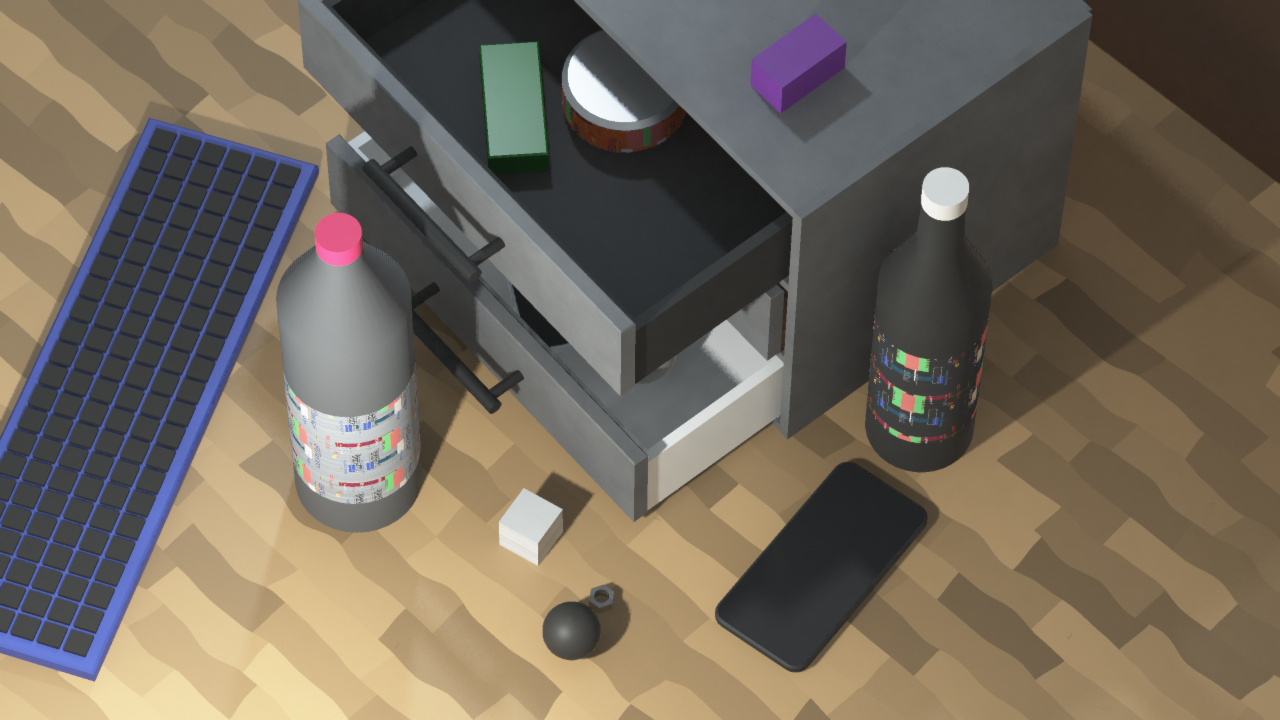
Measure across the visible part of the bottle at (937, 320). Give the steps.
Physical size ≈ 7.4 cm
Opposite edges: (875, 314), (987, 325)
Size in the image = sqrt((987 - 875)^2 + (325 - 314)^2) = 113 px
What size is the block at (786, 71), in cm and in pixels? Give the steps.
Physical size ≈ 6.5 cm
Opposite edges: (758, 92), (838, 34)
Size in the image = sqrt((838 - 758)^2 + (92 - 34)^2) = 99 px
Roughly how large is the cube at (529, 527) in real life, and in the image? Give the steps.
Physical size ≈ 4.2 cm
Opposite edges: (516, 553), (545, 500)
Size in the image = sqrt((545 - 516)^2 + (553 - 500)^2) = 60 px
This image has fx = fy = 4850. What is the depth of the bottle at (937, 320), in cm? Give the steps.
Distance from the camera = focal length * physical size / size in the image = 4850 * 7.4 / 113 = 317.6 cm
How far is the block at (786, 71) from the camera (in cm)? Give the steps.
Distance from the camera = focal length * physical size / size in the image = 4850 * 6.5 / 99 = 318.4 cm
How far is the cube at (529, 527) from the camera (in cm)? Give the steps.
Distance from the camera = focal length * physical size / size in the image = 4850 * 4.2 / 60 = 339.5 cm
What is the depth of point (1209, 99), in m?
3.64
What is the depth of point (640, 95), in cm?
324.9
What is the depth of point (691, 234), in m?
3.23
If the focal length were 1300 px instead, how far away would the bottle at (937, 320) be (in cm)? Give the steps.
Distance from the camera = focal length * physical size / size in the image = 1300 * 7.4 / 113 = 85.1 cm
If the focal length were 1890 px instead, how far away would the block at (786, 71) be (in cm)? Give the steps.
Distance from the camera = focal length * physical size / size in the image = 1890 * 6.5 / 99 = 124.1 cm
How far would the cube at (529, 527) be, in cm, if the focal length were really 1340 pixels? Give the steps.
Distance from the camera = focal length * physical size / size in the image = 1340 * 4.2 / 60 = 93.8 cm
